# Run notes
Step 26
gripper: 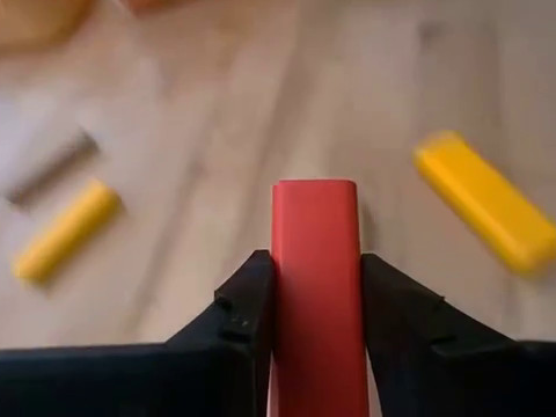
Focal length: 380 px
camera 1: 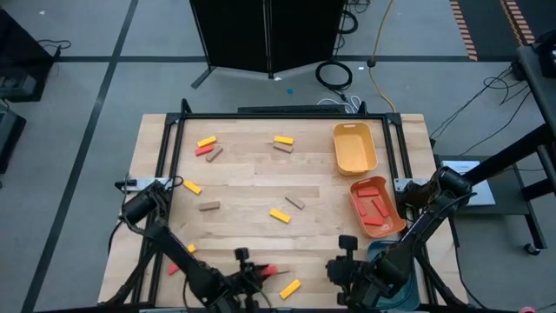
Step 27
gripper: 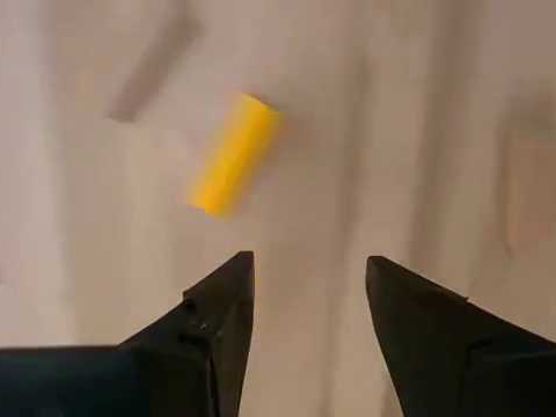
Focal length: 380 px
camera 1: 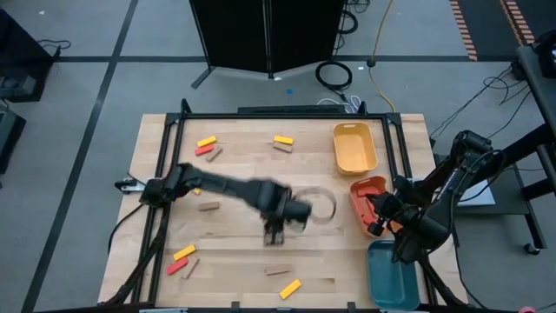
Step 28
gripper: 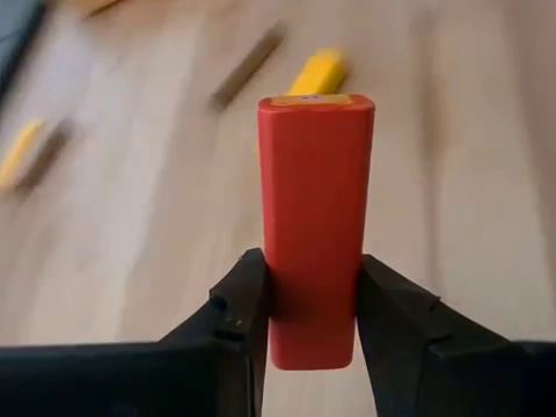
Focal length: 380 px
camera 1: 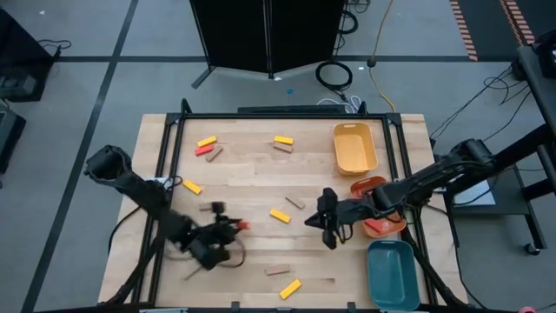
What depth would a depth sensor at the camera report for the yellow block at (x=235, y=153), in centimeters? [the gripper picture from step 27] Around 23.0 centimeters.
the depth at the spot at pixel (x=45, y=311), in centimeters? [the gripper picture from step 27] Around 27.6 centimeters.
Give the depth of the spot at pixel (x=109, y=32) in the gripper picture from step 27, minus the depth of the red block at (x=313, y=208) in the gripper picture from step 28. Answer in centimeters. 14.0 centimeters.
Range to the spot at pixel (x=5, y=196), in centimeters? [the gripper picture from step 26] Around 31.8 centimeters.
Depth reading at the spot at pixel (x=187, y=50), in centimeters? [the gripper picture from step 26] Around 36.9 centimeters.
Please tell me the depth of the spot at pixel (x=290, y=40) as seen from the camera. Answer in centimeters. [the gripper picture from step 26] Around 33.1 centimeters.
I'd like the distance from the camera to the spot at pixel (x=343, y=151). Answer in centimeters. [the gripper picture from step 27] Around 24.3 centimeters.
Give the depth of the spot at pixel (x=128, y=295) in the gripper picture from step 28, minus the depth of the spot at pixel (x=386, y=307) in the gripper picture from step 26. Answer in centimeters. 17.2 centimeters.
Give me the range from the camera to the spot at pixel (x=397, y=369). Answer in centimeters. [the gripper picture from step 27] Around 8.7 centimeters.
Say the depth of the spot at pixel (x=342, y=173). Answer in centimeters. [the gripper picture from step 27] Around 24.7 centimeters.
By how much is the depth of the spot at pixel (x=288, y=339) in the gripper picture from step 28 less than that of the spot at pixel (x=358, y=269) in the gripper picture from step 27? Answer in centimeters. 16.3 centimeters.
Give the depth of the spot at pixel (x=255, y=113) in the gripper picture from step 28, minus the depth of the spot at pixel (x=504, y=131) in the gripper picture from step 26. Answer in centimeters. 5.7 centimeters.
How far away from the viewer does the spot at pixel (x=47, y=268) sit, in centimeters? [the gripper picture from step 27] Around 26.8 centimeters.
